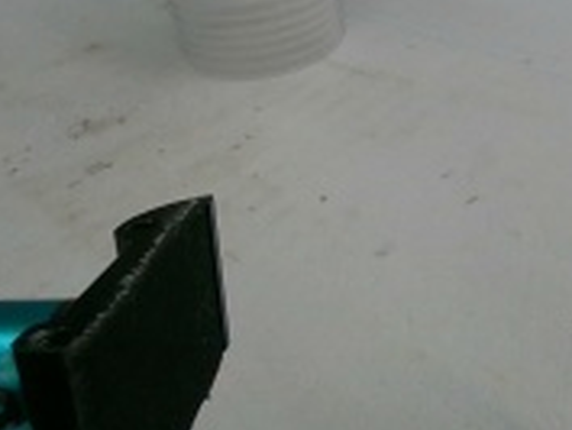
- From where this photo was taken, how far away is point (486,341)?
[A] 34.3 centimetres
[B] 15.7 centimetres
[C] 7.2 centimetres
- [B]
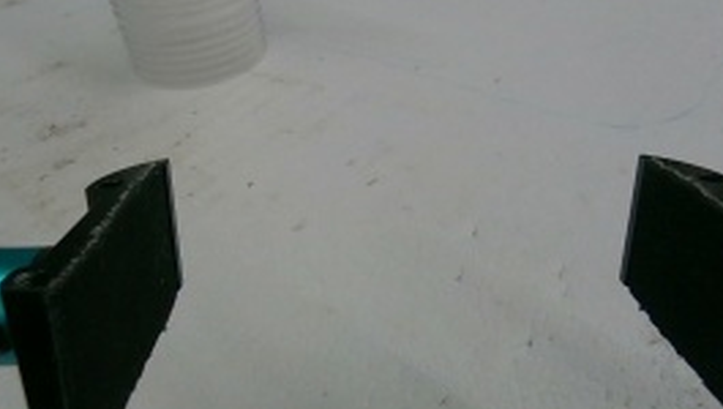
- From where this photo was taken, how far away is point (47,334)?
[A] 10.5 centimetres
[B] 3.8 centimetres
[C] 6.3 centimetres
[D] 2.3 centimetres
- [C]
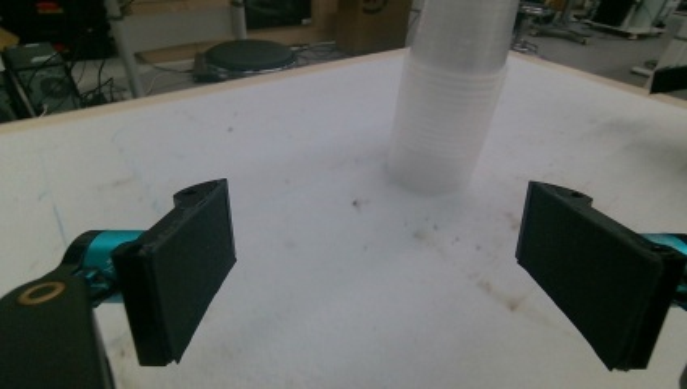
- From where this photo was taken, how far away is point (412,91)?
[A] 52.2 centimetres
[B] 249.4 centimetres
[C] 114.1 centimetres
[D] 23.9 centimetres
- [D]
